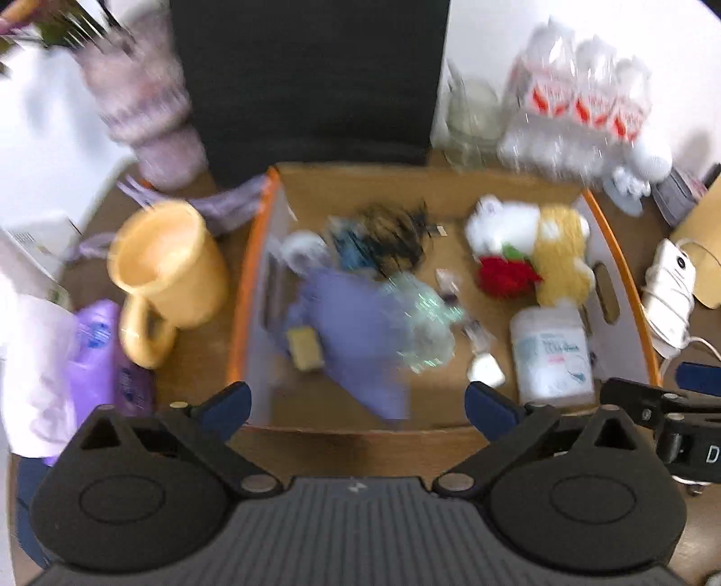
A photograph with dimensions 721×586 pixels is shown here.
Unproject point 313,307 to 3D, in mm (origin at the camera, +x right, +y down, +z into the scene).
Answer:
(-38, 4, 274)

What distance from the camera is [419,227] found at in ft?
1.085

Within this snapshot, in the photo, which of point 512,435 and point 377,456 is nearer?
point 512,435

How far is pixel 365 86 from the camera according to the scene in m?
0.259

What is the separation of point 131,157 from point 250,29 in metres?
0.371

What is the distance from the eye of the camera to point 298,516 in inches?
1.94

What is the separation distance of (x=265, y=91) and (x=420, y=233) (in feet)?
0.689

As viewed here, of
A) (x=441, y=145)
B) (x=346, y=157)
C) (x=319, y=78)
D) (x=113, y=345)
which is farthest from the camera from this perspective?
(x=441, y=145)

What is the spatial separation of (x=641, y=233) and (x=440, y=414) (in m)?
0.410

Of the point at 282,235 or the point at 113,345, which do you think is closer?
the point at 113,345

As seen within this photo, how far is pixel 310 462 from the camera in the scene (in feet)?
0.774

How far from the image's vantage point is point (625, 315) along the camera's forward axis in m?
0.235

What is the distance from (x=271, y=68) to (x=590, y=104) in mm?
351

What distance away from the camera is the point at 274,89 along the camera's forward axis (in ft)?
0.870

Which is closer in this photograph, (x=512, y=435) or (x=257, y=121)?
(x=512, y=435)

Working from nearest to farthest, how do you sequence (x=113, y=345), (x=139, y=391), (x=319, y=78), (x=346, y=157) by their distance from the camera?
1. (x=113, y=345)
2. (x=139, y=391)
3. (x=319, y=78)
4. (x=346, y=157)

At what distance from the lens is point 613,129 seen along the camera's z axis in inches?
11.44

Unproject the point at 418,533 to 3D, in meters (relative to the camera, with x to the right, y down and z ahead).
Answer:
(0.010, 0.038, 0.045)

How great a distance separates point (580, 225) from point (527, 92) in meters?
0.171

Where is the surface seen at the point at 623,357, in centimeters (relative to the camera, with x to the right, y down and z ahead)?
(23.7, 4.9, 23.2)

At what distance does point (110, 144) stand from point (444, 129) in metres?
0.552

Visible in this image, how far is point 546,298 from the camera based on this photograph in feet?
0.848

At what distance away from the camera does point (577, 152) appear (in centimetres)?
35.0
